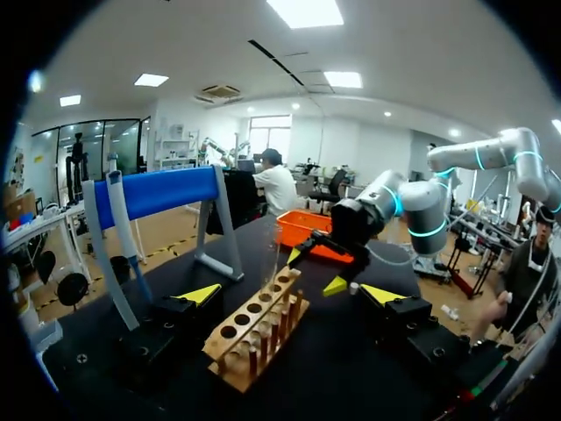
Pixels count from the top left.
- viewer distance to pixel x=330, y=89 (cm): 305.0
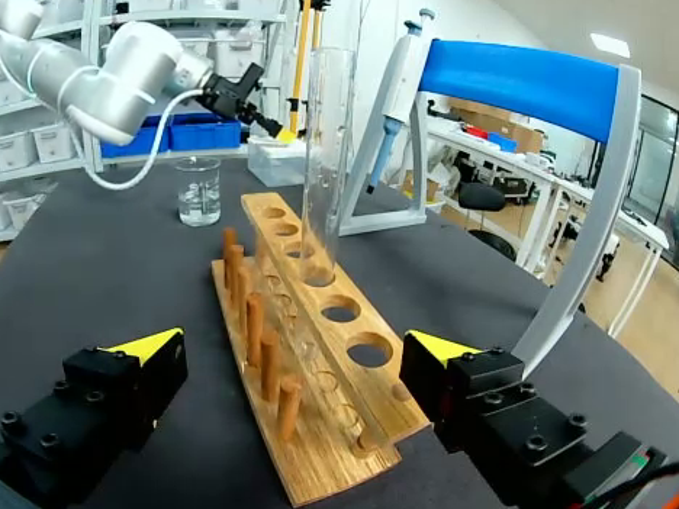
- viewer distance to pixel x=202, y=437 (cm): 15.5
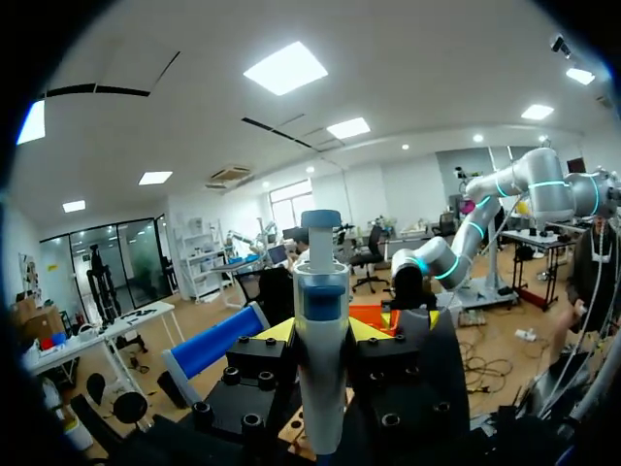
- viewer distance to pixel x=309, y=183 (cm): 579.2
